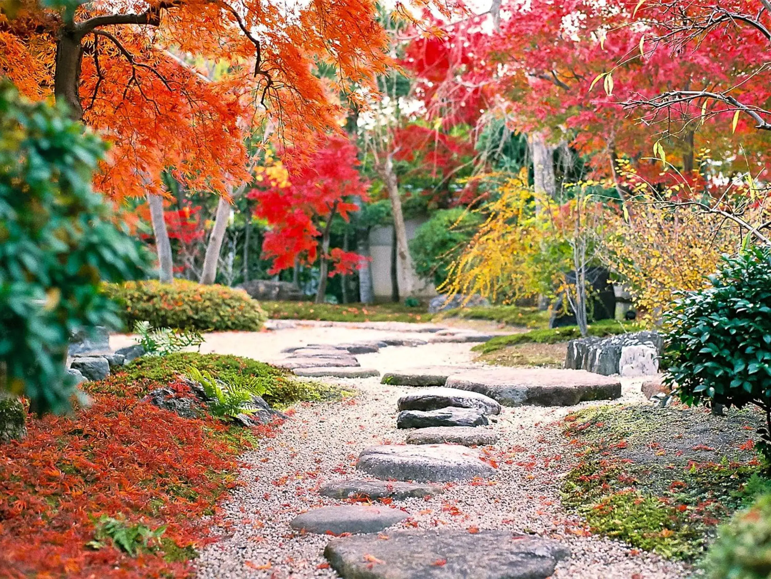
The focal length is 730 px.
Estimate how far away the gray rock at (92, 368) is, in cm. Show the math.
Edge pixels: (70, 367), (109, 367)
Real size ≈ 30.5 cm
Size in pixels = 109 − 70 = 39 px
Depth = focal length × real size / size in pixels = 730 × 30.5 / 39 = 570.9 cm
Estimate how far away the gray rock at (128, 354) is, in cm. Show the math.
Edge pixels: (115, 352), (145, 351)
Real size ≈ 31.2 cm
Size in pixels = √((145 − 115)² + (352 − 351)²) = 30 px
Depth = focal length × real size / size in pixels = 730 × 31.2 / 30 = 759.2 cm
